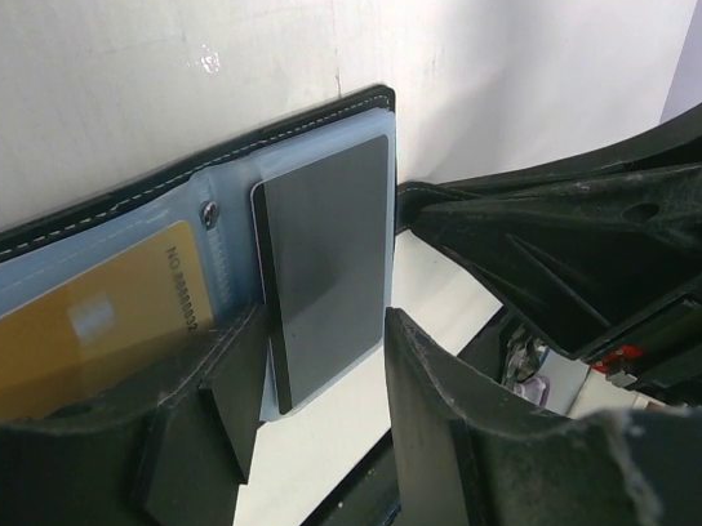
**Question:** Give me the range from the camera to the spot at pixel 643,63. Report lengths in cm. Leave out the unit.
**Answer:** 41.5

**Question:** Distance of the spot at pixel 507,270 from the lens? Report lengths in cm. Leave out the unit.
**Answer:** 19.1

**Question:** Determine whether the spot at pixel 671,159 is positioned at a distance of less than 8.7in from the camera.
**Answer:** yep

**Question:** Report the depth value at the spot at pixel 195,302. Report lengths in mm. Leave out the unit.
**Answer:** 126

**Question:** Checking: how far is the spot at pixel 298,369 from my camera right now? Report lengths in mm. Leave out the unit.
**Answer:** 169

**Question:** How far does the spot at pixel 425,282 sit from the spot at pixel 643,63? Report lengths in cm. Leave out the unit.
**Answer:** 31.8

